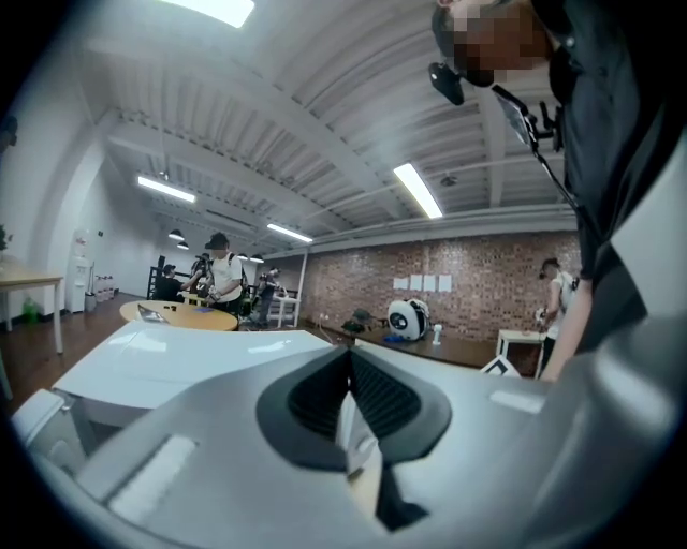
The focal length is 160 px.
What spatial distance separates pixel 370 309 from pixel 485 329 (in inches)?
82.53

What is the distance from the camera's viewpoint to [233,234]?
4.330 metres

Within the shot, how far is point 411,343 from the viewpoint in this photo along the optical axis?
1.184 metres

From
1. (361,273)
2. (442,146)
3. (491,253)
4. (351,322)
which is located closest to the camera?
(442,146)

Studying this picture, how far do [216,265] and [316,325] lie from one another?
10.590 feet

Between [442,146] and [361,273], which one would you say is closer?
[442,146]

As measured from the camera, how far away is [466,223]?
230.5cm

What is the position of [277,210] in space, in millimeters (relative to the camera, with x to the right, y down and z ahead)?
(-1604, -1360, 3549)

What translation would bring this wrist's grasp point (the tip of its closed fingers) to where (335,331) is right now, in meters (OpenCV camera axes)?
(-0.252, 1.478, 3.628)

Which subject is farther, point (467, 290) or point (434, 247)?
point (434, 247)

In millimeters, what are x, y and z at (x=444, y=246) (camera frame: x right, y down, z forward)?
(1756, -393, 2603)

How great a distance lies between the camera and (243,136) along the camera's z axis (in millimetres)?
1519

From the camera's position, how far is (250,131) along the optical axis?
4.778ft

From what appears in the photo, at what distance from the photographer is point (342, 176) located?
2282 millimetres

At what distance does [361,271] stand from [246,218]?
3.231 metres

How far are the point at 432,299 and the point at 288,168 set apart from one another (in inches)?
123.77

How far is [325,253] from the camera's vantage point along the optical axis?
4.586m

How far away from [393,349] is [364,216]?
295.7 centimetres

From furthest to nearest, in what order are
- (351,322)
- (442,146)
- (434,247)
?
(351,322)
(434,247)
(442,146)

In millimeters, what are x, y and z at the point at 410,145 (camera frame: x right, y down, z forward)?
(749, -1423, 1538)

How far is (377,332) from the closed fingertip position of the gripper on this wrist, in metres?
1.559

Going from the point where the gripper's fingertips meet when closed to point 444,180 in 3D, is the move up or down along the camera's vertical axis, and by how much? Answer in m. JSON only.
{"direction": "up", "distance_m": 0.954}

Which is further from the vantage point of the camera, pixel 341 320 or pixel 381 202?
pixel 341 320

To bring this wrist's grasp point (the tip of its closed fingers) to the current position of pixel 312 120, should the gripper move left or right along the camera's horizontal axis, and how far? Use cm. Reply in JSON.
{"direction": "left", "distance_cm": 33.9}

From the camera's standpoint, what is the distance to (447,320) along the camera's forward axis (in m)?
2.313

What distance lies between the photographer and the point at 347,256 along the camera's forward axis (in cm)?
405.0

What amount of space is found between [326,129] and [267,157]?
3.378 ft
